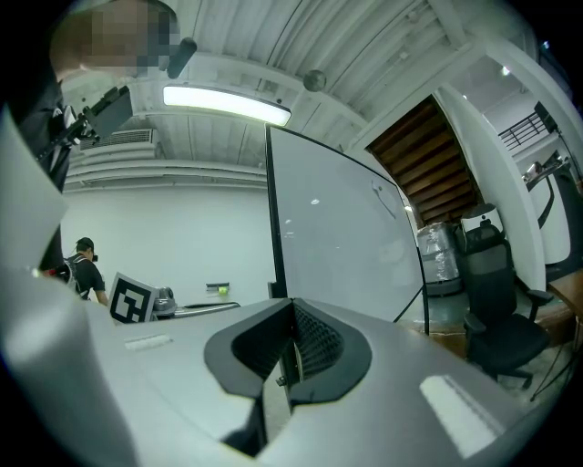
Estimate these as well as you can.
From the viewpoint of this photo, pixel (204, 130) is 1.37 metres away.
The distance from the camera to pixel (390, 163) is 1.73 metres.
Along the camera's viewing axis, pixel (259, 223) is 2.20 metres out.
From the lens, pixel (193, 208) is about 1.82 metres away.
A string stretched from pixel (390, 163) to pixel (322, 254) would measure 2.24 metres.
